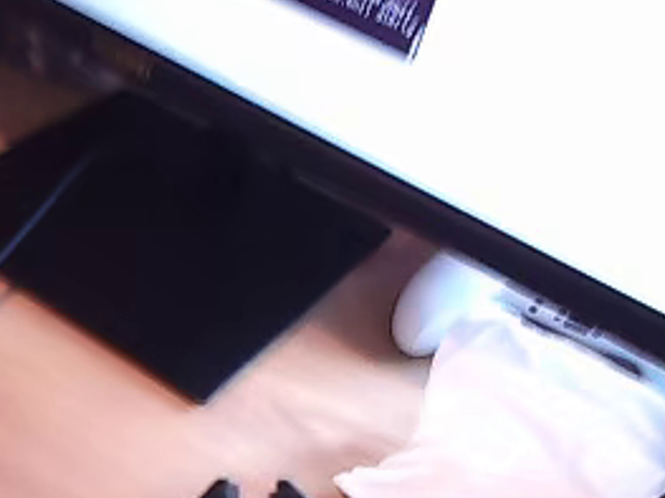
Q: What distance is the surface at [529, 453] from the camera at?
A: about 46.1 cm
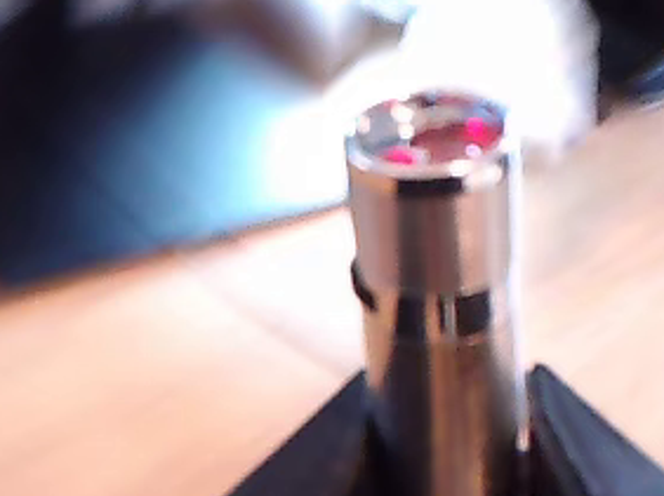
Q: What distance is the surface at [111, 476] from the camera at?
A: about 27.2 cm
